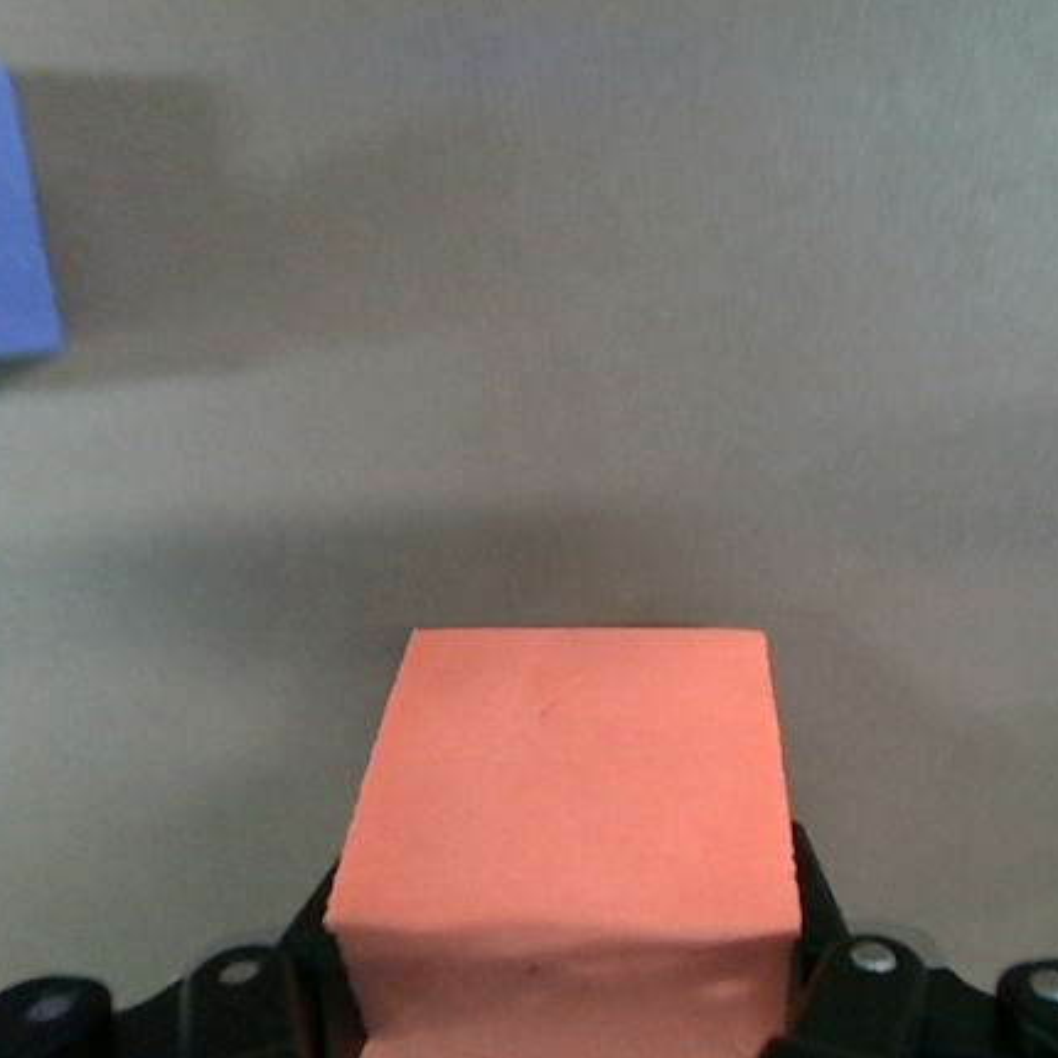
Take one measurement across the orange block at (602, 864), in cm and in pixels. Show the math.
Actual size ≈ 6.0 cm
Endpoints: (340, 864), (791, 864)
Size in the image = 791 - 340 = 451 px
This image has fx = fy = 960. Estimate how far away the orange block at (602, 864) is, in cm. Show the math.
Distance from the camera = focal length * actual size / size in the image = 960 * 6.0 / 451 = 12.8 cm
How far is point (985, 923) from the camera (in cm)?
20.2
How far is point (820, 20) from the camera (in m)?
0.170
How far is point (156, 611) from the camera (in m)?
0.203
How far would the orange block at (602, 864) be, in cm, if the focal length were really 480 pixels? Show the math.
Distance from the camera = focal length * actual size / size in the image = 480 * 6.0 / 451 = 6.4 cm
